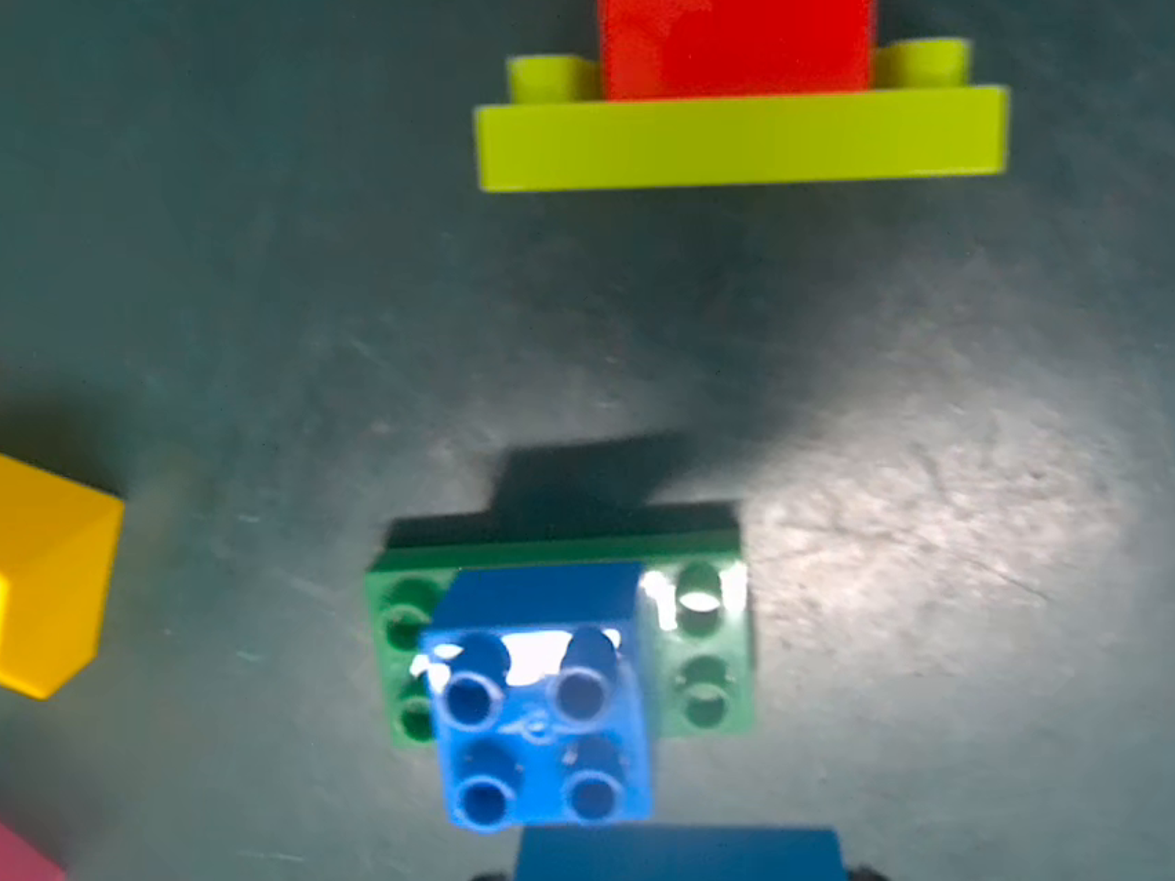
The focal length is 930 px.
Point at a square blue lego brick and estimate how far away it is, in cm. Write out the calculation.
Location: (527, 661)
Endpoints: (432, 702), (644, 691)
Size in pixels = √((644 − 432)² + (702 − 691)²) = 212 px
Real size ≈ 3.2 cm
Depth = focal length × real size ÷ size in pixels = 930 × 3.2 ÷ 212 = 14.0 cm
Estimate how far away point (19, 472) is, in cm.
16.0
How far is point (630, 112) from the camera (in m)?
0.113
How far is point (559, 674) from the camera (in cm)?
13.9
